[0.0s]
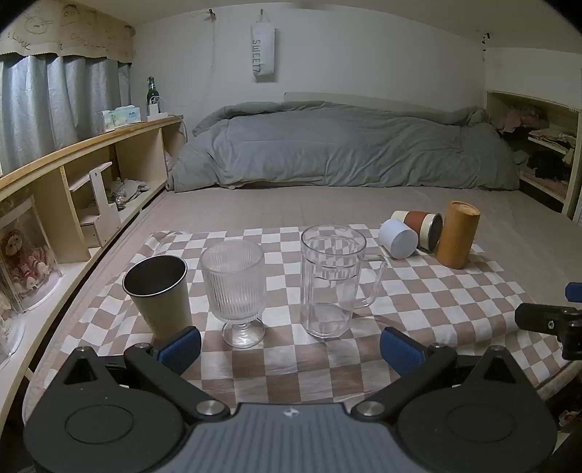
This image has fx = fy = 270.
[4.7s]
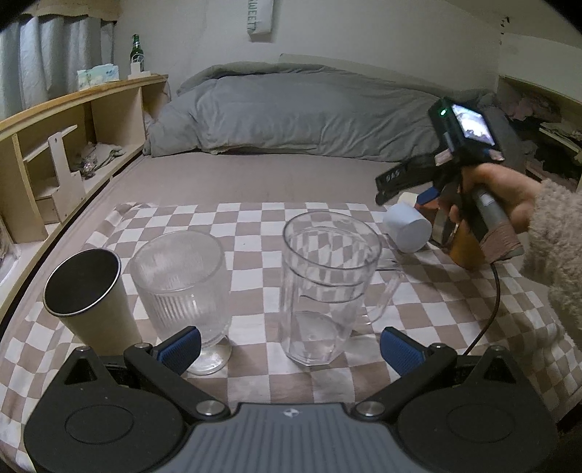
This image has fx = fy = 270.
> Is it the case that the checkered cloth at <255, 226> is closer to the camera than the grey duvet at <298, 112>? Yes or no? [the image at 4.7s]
Yes
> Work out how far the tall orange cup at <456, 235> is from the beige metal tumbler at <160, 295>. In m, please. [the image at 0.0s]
It's about 0.491 metres.
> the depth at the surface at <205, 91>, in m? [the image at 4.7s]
About 0.870 metres from the camera.
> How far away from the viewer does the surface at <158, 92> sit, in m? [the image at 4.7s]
About 1.029 metres from the camera.
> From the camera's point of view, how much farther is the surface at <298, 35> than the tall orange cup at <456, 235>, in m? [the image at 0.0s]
That's about 0.618 metres.
